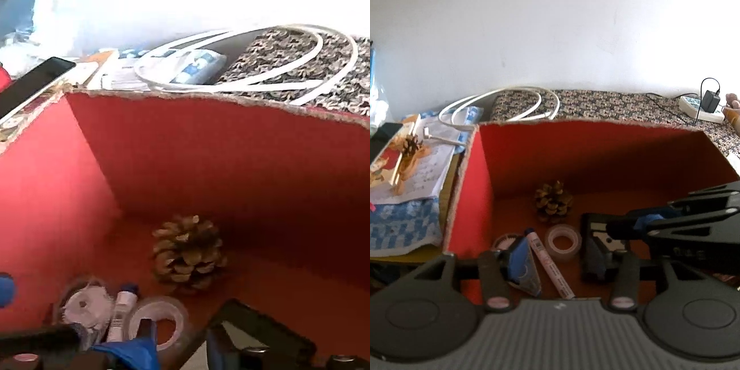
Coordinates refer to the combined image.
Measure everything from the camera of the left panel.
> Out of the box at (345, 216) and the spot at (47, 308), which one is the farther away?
the spot at (47, 308)
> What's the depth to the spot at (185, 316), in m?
0.231 m
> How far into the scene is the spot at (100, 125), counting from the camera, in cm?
24.7 cm
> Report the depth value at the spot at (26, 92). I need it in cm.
53.4 cm
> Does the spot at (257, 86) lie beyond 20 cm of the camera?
yes
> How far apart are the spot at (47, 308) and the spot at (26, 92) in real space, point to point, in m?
0.372 m
